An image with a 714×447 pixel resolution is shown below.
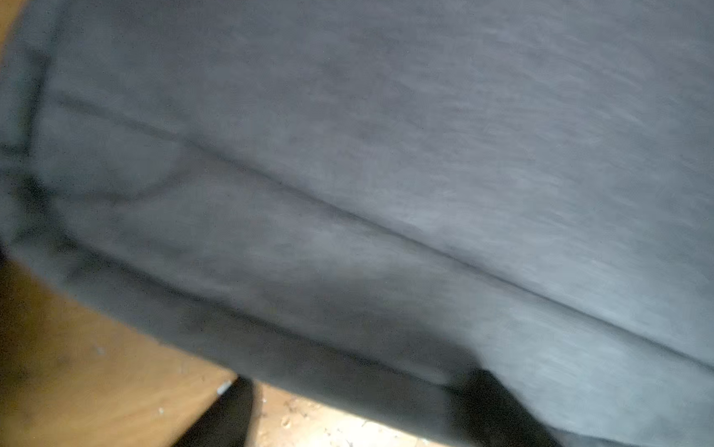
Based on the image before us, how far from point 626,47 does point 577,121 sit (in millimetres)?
33

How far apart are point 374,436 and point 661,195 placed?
156mm

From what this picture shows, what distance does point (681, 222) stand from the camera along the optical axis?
11.1 cm

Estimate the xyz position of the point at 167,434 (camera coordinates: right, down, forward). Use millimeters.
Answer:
(-85, 88, 123)

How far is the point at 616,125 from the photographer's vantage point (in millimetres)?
108

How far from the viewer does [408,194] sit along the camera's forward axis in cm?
10.4

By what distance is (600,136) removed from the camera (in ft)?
0.353

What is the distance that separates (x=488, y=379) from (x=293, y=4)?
140 millimetres

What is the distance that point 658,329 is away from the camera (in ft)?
0.351

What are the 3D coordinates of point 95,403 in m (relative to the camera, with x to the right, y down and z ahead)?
(-0.114, 0.073, 0.119)

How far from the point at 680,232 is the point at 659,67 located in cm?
6.0

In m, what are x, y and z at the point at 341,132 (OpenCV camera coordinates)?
(-0.006, -0.032, 0.106)

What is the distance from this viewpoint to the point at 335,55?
0.350 feet

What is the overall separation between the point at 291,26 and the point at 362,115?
42 millimetres

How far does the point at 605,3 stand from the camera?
0.105 meters

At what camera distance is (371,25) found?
106 mm

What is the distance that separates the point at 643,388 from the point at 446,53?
0.141 meters

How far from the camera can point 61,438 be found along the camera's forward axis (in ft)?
0.382

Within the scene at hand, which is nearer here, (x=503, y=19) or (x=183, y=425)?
(x=503, y=19)
